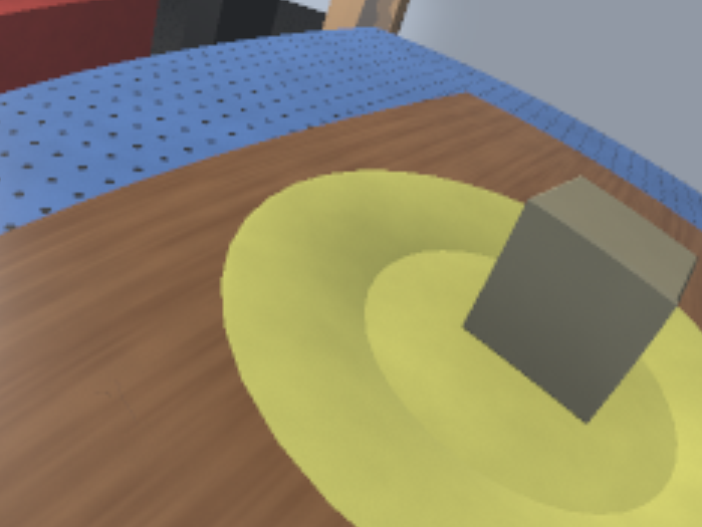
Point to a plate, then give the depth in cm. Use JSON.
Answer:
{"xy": [486, 438], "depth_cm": 17.8}

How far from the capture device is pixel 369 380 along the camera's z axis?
0.179m

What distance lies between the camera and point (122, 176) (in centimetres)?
25.2

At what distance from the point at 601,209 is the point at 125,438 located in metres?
0.176

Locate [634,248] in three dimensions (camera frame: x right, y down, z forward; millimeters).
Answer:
(95, -8, 188)

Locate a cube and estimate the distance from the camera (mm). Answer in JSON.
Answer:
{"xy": [579, 293], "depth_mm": 188}

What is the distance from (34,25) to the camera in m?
1.607

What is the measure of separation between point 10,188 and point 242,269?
115 millimetres

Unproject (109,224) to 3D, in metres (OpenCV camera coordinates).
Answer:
(-0.091, -0.017, 0.219)

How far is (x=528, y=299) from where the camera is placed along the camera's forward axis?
20.1 centimetres

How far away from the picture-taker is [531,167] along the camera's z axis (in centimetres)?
42.9

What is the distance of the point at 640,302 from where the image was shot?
0.576ft

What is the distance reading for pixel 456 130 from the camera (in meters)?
0.438

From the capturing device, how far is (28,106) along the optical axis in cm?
29.0
